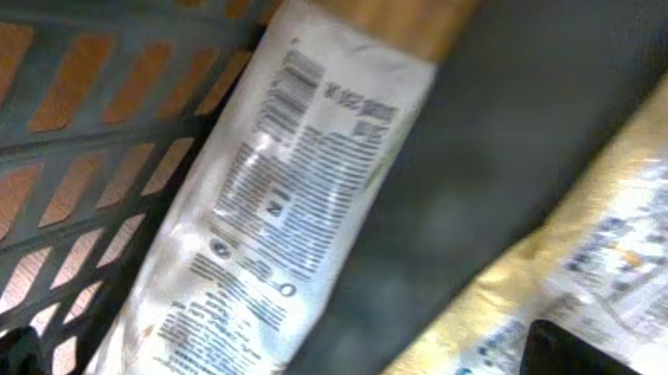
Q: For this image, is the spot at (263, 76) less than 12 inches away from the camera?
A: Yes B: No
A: A: Yes
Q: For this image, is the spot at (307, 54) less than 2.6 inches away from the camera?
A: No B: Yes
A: A: No
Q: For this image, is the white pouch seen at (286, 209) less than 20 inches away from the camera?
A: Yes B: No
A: A: Yes
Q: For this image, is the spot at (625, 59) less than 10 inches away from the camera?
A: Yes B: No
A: A: Yes
